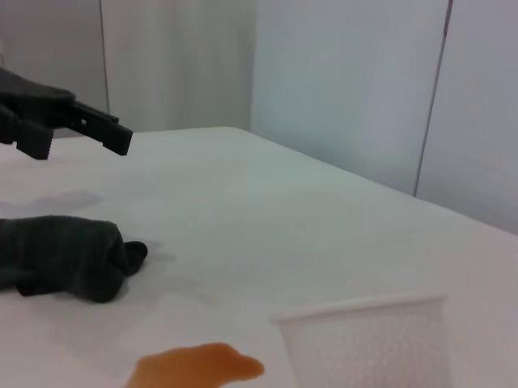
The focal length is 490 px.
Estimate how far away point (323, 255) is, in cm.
41.3
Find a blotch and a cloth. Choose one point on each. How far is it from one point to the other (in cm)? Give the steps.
Blotch: at (195, 365), depth ≈ 27.2 cm
Cloth: at (64, 263), depth ≈ 32.9 cm
Offset in the image plane ≈ 10.7 cm
Depth offset = 32.9 − 27.2 = 5.7 cm
Distance = √(offset in the image plane² + depth offset²) = √(10.7² + 5.7²) = 12.1 cm
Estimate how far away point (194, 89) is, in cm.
130.3
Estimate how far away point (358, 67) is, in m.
0.662
